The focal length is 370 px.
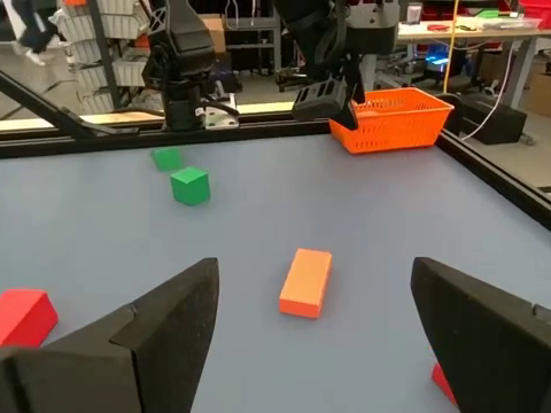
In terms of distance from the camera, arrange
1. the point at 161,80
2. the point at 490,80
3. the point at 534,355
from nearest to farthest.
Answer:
the point at 534,355, the point at 161,80, the point at 490,80

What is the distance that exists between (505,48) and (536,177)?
1.725 meters

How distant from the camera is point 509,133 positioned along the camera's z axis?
2652 mm

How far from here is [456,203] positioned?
395 mm

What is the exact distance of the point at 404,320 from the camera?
0.263 m

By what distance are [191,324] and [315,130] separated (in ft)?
1.705

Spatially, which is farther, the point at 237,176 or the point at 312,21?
the point at 237,176

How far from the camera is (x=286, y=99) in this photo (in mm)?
3322

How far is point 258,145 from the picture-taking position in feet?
1.792

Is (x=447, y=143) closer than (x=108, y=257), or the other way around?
(x=108, y=257)

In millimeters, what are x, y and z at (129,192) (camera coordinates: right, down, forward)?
(-171, -17, 434)

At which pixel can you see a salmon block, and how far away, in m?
[305, 281], 0.279 m

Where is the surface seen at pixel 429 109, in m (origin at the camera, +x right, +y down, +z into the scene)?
(0.201, -0.126, 0.479)

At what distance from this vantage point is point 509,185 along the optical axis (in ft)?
1.306

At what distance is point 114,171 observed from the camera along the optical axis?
480 mm

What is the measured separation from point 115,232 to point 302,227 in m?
0.184

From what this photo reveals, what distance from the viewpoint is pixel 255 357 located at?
9.48 inches

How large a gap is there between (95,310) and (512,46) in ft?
10.950
